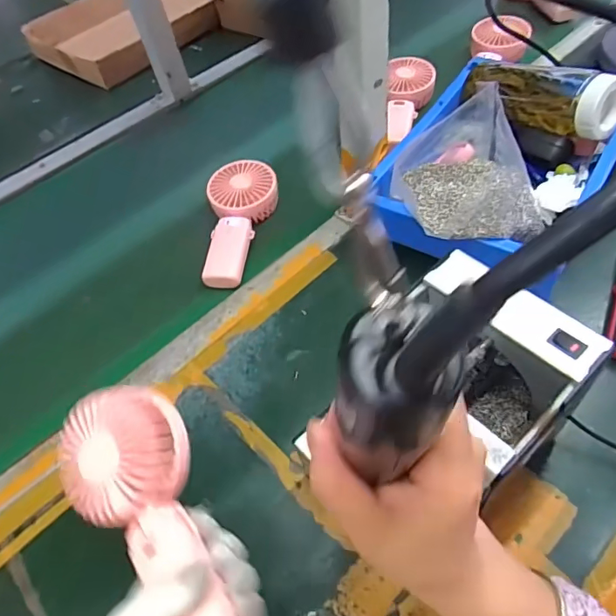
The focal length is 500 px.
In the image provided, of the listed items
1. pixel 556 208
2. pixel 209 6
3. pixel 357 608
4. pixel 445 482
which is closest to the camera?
pixel 445 482

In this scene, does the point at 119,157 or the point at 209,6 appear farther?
the point at 209,6

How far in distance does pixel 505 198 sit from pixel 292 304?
0.783 feet

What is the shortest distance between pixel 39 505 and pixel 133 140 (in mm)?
565

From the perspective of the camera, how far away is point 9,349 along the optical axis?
1.885ft

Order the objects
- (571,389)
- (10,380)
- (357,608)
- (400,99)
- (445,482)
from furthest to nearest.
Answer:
(400,99)
(10,380)
(357,608)
(571,389)
(445,482)

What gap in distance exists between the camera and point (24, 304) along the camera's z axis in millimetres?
601

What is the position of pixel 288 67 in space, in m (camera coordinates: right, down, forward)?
(-0.036, -0.437, 0.909)

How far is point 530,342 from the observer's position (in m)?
0.32

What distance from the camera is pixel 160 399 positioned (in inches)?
14.32

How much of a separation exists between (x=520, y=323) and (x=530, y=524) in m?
0.17

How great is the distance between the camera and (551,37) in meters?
0.84

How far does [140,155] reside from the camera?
772mm

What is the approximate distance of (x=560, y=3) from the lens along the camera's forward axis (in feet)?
2.79

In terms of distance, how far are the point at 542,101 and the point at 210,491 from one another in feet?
1.77

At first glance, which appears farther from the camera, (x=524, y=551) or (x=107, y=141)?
(x=107, y=141)

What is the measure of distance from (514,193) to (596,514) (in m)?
0.28

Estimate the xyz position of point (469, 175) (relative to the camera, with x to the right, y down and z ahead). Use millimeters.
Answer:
(165, -135, 510)

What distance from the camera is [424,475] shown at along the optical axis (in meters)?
0.21

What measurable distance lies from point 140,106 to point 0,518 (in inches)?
26.00

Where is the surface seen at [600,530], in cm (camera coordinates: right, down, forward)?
(22.4, 17.0, 38.3)

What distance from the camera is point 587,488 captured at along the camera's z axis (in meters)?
0.40
